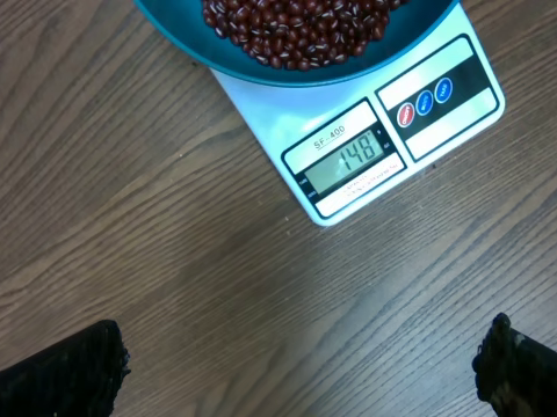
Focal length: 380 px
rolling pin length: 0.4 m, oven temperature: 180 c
Estimate the true distance between the spot at pixel <204, 246> and the scale at <446, 122>.
=> I get 192 mm.
Report the point-to-point distance between the spot at pixel <361, 165> and the spot at pixel <265, 309>.
=> My estimate is 132 mm.
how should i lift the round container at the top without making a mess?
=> keep it level and lift slowly
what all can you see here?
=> there's a blue bowl of dark red beans on a digital kitchen scale, a brown wooden surface, and two black gripper fingers.
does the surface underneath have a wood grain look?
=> yes, it does
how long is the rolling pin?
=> the rolling pin is 0.4 m long.
